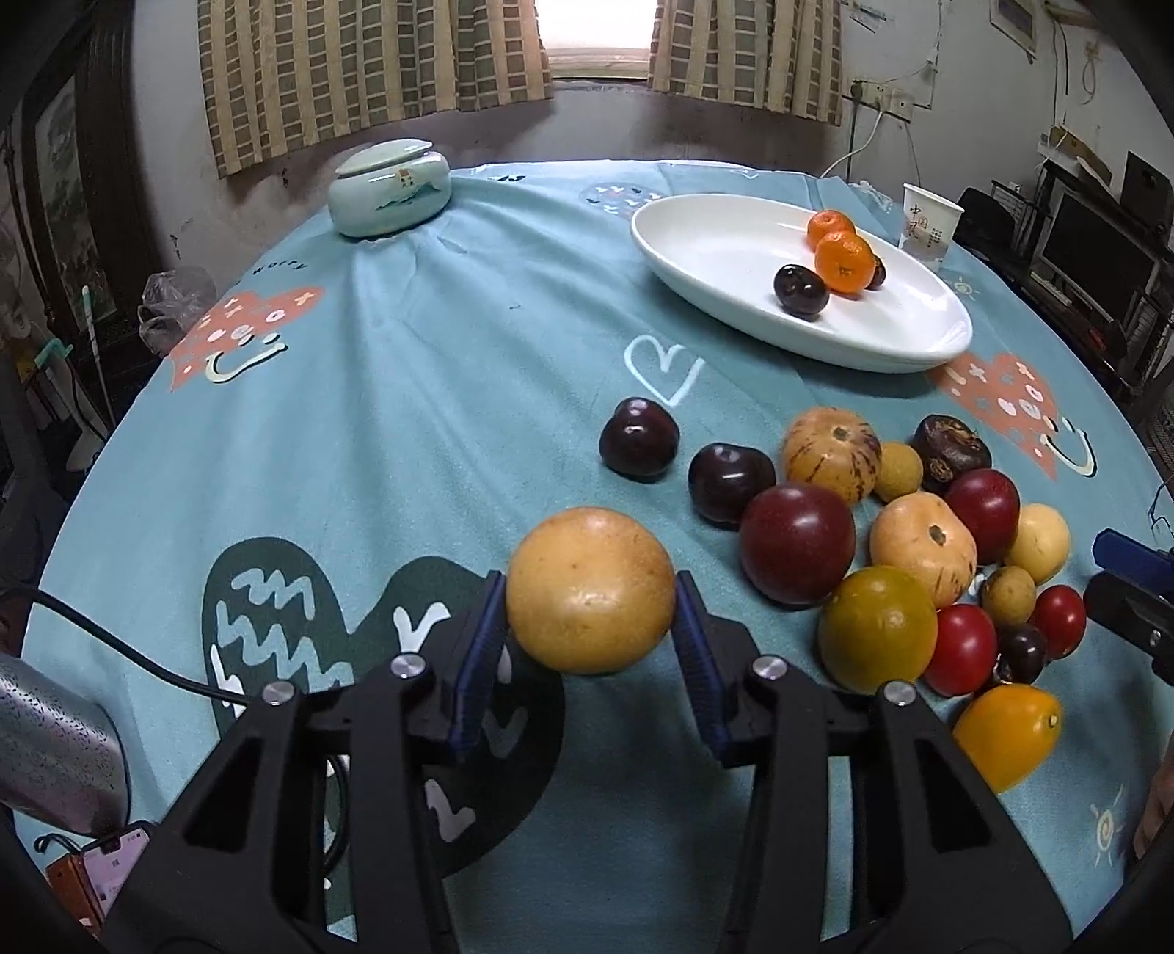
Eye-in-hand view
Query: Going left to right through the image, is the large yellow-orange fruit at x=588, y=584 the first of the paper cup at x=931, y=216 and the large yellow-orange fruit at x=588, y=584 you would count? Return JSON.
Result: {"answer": "yes"}
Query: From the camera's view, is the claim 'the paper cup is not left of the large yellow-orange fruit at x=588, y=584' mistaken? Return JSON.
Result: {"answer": "no"}
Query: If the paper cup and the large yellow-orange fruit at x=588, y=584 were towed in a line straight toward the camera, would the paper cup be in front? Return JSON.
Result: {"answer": "no"}
